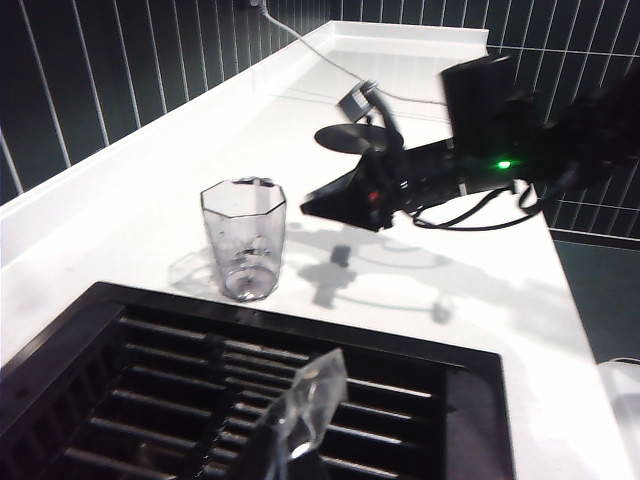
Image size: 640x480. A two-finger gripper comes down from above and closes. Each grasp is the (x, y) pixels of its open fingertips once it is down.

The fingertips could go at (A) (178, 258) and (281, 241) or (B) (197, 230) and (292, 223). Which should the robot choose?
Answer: B

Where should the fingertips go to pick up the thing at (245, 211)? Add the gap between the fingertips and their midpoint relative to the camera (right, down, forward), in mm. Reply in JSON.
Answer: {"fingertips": [[197, 224], [292, 218]], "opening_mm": 90, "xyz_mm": [-80, -19, 440]}

